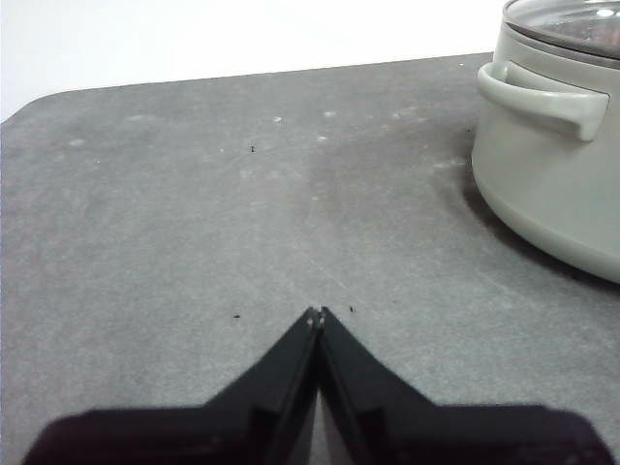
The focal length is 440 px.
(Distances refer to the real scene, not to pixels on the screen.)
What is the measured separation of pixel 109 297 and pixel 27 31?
56.3cm

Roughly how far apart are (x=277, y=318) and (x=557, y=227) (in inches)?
7.03

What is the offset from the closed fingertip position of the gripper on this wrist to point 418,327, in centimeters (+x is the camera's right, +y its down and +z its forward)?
(6.1, 3.0, 13.0)

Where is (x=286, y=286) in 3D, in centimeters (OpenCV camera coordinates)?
(-2.1, 3.6, 29.9)

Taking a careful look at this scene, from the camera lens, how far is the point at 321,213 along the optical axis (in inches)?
14.50

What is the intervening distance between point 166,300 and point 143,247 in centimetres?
6.9

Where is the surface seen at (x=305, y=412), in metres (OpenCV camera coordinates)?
(-0.003, 0.042, 0.104)

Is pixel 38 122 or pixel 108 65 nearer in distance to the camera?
pixel 38 122

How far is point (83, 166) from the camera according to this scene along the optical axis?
1.543 feet

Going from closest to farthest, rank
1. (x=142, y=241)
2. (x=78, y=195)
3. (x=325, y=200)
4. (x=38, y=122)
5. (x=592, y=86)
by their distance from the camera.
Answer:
(x=592, y=86)
(x=142, y=241)
(x=325, y=200)
(x=78, y=195)
(x=38, y=122)

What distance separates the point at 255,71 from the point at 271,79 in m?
0.056

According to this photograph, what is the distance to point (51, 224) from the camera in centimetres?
38.0

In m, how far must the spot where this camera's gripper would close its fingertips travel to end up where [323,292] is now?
0.160

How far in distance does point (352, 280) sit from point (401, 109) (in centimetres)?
31.5

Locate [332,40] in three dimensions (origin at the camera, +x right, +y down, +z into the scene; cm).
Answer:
(2.4, -30.5, 69.8)

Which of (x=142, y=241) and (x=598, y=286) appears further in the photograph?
(x=142, y=241)

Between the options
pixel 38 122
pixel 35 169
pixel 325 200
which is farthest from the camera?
pixel 38 122

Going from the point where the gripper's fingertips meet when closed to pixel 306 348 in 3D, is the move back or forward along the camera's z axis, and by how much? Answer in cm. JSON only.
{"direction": "back", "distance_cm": 3.0}

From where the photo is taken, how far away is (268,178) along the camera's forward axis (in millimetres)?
423

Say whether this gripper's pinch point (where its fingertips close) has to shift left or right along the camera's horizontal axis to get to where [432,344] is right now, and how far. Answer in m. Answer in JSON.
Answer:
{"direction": "right", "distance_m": 0.066}

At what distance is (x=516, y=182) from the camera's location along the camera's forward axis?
0.927 feet

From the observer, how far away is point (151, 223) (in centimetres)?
37.1

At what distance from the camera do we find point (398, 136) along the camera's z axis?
48.2cm

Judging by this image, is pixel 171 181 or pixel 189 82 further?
pixel 189 82

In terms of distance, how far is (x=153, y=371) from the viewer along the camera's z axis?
0.250m

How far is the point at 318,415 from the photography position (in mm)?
219

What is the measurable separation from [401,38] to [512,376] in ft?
2.008
